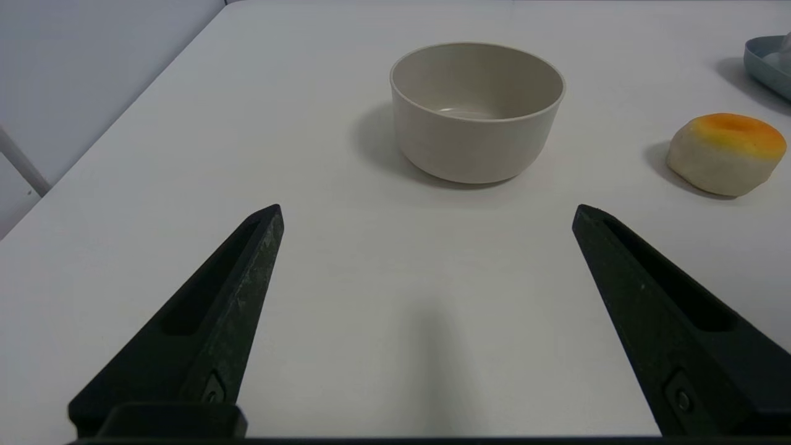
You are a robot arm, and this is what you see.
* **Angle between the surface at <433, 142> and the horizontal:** 86 degrees
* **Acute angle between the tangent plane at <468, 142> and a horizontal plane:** 87 degrees
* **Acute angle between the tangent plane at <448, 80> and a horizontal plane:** 78 degrees
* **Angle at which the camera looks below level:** 45 degrees
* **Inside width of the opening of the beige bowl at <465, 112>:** 102 millimetres
